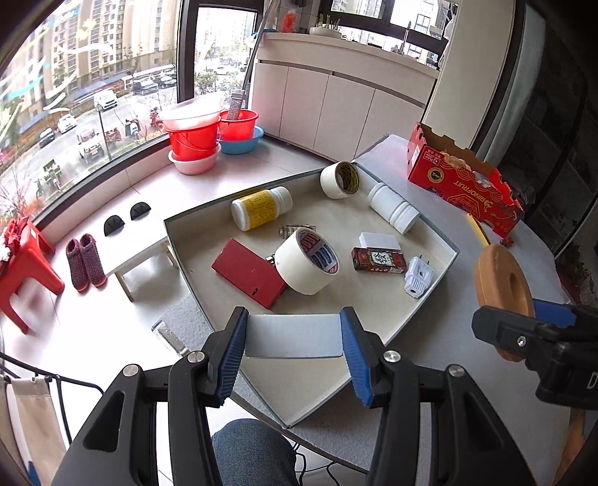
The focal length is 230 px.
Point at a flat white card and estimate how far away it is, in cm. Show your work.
Location: (293, 335)
Endpoints: (293, 314), (294, 359)
Size in the image = √((294 − 293)² + (359 − 314)²) = 45 px
True size ≈ 2.2 cm
Distance = focal length × true size ÷ size in the image = 230 × 2.2 ÷ 45 = 11.2 cm
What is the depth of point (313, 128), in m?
1.318
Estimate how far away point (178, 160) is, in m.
1.124
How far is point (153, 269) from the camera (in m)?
0.792
